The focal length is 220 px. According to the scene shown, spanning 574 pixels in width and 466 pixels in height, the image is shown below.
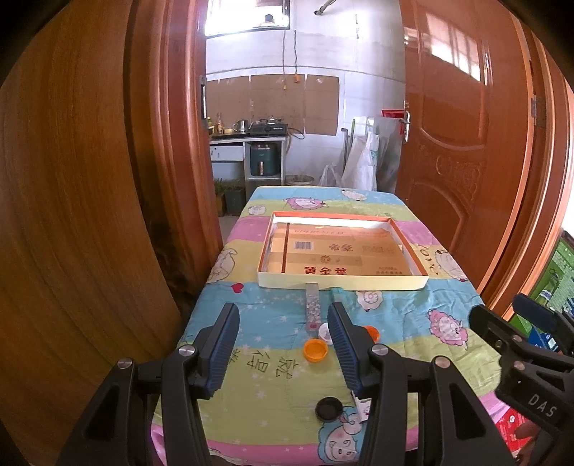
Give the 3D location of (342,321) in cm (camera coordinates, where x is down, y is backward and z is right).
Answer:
(3.4, -9.9, 2.8)

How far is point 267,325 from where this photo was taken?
0.29 meters

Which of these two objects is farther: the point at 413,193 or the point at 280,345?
the point at 413,193

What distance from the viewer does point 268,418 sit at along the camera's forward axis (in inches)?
7.26

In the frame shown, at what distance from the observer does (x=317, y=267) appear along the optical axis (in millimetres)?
396

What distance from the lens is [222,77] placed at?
1.69m

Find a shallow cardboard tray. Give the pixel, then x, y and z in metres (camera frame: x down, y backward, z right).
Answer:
(346,285), at (0.056, -0.342, 0.099)

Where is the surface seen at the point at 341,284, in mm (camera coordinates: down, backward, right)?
(53, -341, 90)

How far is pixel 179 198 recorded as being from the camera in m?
0.29

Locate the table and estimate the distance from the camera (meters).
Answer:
[251, 337], 0.275 meters

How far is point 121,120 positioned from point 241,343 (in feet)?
0.98

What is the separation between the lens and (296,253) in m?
0.42

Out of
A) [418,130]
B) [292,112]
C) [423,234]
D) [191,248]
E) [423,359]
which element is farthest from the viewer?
[292,112]

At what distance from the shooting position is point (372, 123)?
1883 millimetres

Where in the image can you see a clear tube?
[312,309]

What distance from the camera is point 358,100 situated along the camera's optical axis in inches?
69.72

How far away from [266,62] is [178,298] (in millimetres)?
2343

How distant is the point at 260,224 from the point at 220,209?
1577mm

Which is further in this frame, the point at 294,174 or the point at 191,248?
the point at 294,174

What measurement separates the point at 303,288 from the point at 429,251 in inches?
13.18
